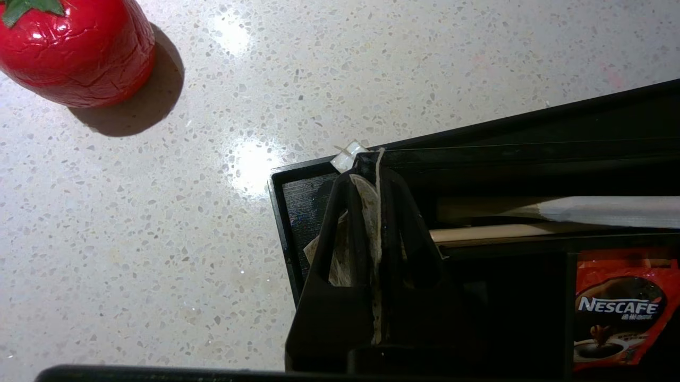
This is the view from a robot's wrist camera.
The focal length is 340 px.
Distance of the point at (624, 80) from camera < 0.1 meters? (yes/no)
no

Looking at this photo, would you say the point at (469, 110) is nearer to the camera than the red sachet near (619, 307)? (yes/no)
no

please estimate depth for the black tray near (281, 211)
0.198 meters

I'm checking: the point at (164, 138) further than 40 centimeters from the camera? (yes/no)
no

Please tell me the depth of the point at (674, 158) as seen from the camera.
0.141 meters

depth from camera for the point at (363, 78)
0.214 meters

